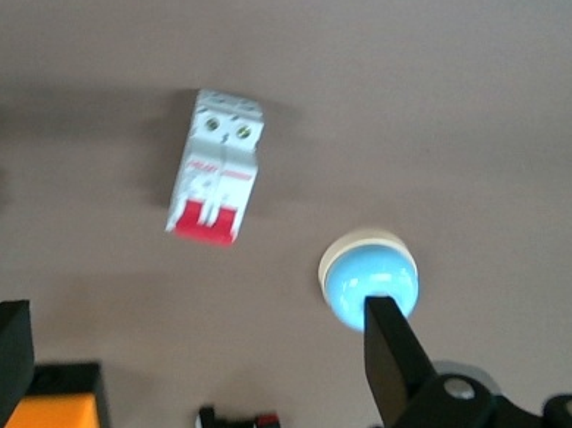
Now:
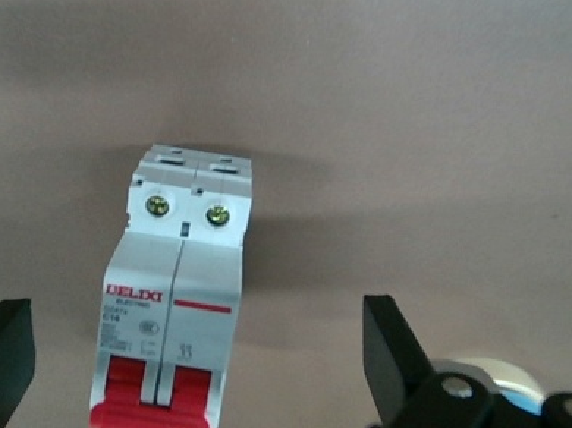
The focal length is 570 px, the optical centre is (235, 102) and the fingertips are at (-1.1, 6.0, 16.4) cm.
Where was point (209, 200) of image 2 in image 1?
[240, 123]
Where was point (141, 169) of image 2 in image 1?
[201, 103]
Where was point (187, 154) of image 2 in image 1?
[223, 96]
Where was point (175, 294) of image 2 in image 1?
[223, 169]
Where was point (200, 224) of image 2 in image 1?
[234, 136]
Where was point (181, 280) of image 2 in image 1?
[226, 162]
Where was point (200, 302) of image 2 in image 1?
[235, 173]
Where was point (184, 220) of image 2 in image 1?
[225, 132]
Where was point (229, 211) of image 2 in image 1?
[250, 130]
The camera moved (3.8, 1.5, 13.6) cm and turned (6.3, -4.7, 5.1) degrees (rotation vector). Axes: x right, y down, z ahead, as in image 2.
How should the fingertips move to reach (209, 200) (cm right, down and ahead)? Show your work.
Match in image 1: (240, 123)
Lens distortion: small
Corrected for the turn = (240, 123) rotated by (-6.3, 4.7, -5.1) degrees = (292, 184)
Parallax in x = 292 − 209 = 83 px
Pixels from centre = 292 − 235 = 57 px
Depth = (focal length × move right − pixels from centre × move ahead) ÷ parallax = (570 × 3.8 − 57 × 13.6) ÷ 83 = (2166 − 775.2) ÷ 83 = 1390.8 ÷ 83 = 16.8 cm
Right of the camera = (x − centre x) × depth ÷ focal length = (209 − 235) × 16.8 ÷ 570 = -0.8 cm
Down from the camera = (y − centre y) × depth ÷ focal length = (200 − 102) × 16.8 ÷ 570 = 2.9 cm
Offset = (right, down, depth) − fingertips = (-0.8, 2.9, 16.8) − (-1.1, 6.0, 16.4) = (0.3, -3.1, 0.4) cm
Is that point where the fingertips would close? no
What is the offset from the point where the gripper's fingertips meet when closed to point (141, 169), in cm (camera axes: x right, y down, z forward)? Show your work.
Match in image 1: (201, 103)
Lens distortion: small
Corrected for the turn = (201, 103) rotated by (-6.3, 4.7, -5.1) degrees = (251, 167)
Parallax in x = 251 − 141 = 110 px
Pixels from centre = 251 − 235 = 16 px
Depth = (focal length × move right − pixels from centre × move ahead) ÷ parallax = (570 × 3.8 − 16 × 13.6) ÷ 110 = (2166 − 217.6) ÷ 110 = 1948.4 ÷ 110 = 17.7 cm
Right of the camera = (x − centre x) × depth ÷ focal length = (141 − 235) × 17.7 ÷ 570 = -2.9 cm
Down from the camera = (y − centre y) × depth ÷ focal length = (169 − 102) × 17.7 ÷ 570 = 2.1 cm
Offset = (right, down, depth) − fingertips = (-2.9, 2.1, 17.7) − (-1.1, 6.0, 16.4) = (-1.8, -3.9, 1.3) cm
Is that point where the fingertips would close? no
